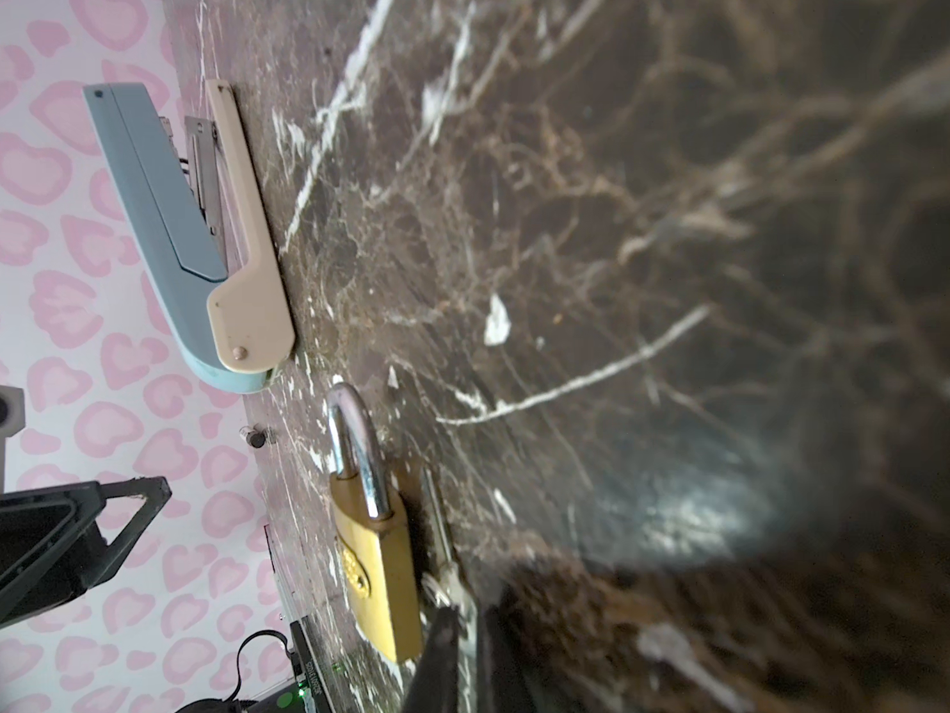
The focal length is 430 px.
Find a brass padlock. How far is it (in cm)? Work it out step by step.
Location: (369, 512)
Opposite edges: (350, 386), (391, 660)
Size in pixels = √((391 - 350)² + (660 - 386)²) = 277 px
Actual size ≈ 7.3 cm
Distance = focal length · actual size / size in pixels = 430 · 7.3 / 277 = 11.3 cm
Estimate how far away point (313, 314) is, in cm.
17.9
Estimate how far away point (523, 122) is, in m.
0.060
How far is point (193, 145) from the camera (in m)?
0.223
